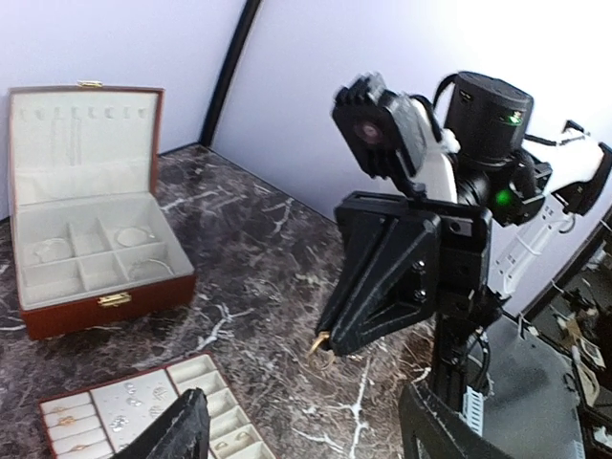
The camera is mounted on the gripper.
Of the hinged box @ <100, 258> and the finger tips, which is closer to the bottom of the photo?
The finger tips are closer to the bottom edge than the hinged box @ <100, 258>.
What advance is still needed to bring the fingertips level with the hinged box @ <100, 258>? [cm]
Along the gripper's pointing direction, the hinged box @ <100, 258> lies ahead of the fingertips by 27.6cm.
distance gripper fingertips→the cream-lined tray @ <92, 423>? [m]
The cream-lined tray @ <92, 423> is located 0.285m from the end effector's fingertips.
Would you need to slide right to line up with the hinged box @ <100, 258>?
nope
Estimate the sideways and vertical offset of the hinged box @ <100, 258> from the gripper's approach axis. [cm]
To line the gripper up with the hinged box @ <100, 258> in its own frame, it should move 27.0cm left and 10.5cm down.
